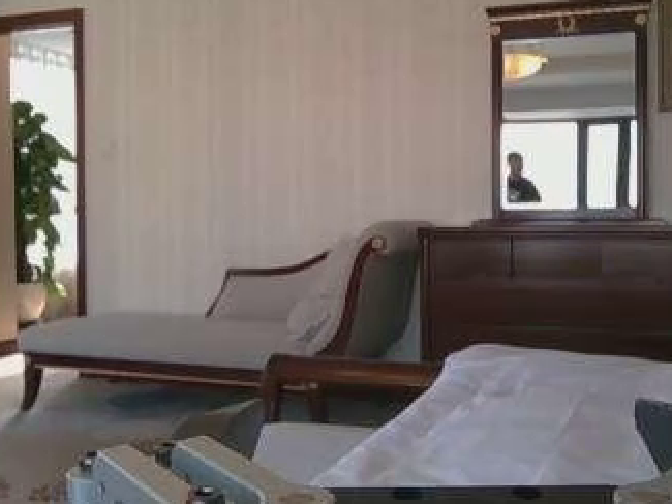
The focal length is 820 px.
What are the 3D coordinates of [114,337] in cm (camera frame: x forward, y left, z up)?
(377.7, 98.9, -38.5)

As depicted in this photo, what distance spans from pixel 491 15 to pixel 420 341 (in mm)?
1541

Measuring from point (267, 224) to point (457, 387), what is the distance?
9.215 feet

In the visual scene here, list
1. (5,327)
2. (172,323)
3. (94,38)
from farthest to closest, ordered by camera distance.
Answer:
(5,327), (94,38), (172,323)

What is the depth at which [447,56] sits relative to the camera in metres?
3.822

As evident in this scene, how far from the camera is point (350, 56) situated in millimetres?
4015

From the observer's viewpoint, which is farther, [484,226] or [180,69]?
[180,69]

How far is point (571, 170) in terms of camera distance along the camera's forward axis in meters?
3.592

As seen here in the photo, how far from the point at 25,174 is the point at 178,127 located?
1.853 metres

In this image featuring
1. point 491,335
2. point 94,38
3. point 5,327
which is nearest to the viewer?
point 491,335

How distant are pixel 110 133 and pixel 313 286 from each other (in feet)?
5.310

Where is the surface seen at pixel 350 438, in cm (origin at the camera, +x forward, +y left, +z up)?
(180.5, -3.4, -41.0)

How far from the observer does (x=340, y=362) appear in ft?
6.644

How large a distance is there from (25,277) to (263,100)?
2732 mm

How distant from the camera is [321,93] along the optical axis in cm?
408.5

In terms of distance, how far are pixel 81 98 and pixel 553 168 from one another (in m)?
2.642

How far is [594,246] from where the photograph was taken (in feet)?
10.324

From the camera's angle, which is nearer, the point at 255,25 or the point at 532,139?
the point at 532,139

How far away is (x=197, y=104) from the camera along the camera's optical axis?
14.307ft

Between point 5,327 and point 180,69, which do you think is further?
point 5,327

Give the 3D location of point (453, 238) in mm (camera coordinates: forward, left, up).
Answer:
(3378, -494, 57)

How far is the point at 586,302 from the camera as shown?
316.9 cm

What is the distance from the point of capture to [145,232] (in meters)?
4.520
